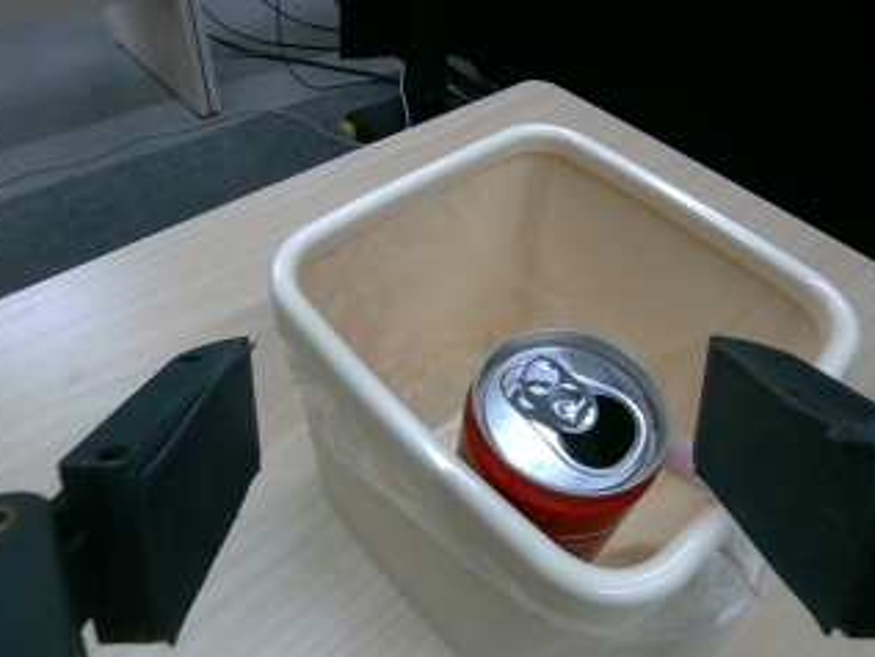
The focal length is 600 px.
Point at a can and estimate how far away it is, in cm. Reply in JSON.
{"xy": [564, 412], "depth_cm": 16.4}
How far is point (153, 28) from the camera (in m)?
1.579
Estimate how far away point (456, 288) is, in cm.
29.9
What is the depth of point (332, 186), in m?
0.464
